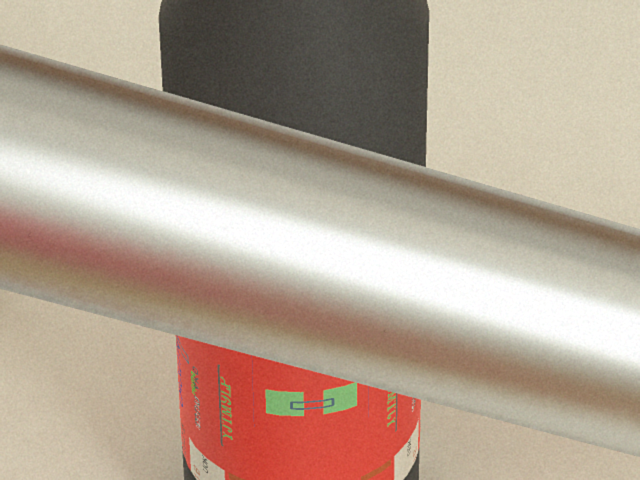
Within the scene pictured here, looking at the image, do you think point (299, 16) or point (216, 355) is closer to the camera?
point (299, 16)

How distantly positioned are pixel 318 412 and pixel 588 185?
10.88 inches

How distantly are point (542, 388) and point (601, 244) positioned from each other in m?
0.034

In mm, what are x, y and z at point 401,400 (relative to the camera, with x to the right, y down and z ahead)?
(29, 57, 1003)

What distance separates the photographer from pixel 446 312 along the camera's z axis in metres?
0.589

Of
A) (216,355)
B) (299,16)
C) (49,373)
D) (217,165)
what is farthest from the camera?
(49,373)

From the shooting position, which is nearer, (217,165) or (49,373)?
(217,165)

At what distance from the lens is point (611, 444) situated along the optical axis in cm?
62.0

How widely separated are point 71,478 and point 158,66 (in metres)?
0.259

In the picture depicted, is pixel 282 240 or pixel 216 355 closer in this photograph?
pixel 282 240

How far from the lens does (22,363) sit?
113.7 cm

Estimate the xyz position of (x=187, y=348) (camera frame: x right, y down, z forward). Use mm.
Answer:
(-46, 38, 992)

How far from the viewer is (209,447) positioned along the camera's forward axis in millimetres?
1011

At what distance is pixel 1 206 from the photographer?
563mm

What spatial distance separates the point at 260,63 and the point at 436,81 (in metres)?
0.392

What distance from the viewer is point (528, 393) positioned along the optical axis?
0.602 m

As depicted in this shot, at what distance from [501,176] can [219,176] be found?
2.148 ft

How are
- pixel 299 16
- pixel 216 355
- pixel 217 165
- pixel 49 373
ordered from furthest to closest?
pixel 49 373, pixel 216 355, pixel 299 16, pixel 217 165

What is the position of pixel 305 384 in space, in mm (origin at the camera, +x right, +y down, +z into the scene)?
(-5, 49, 971)

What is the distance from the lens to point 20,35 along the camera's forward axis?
1301 millimetres

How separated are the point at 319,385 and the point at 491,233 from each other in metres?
0.383

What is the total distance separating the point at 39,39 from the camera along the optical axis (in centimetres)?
129.9

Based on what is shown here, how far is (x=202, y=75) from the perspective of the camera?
0.898m
